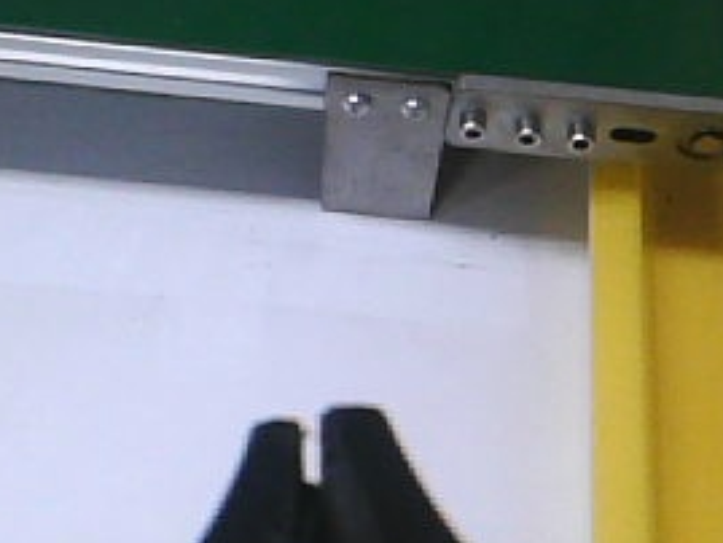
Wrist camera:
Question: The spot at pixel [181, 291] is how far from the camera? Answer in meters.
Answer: 0.389 meters, roughly.

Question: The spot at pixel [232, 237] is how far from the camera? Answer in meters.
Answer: 0.398 meters, roughly.

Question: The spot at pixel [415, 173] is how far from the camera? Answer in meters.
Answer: 0.379 meters, roughly.

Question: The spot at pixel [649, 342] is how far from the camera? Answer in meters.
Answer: 0.362 meters, roughly.

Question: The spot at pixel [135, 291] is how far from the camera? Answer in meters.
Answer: 0.388 meters, roughly.

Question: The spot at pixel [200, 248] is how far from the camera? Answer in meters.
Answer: 0.396 meters, roughly.

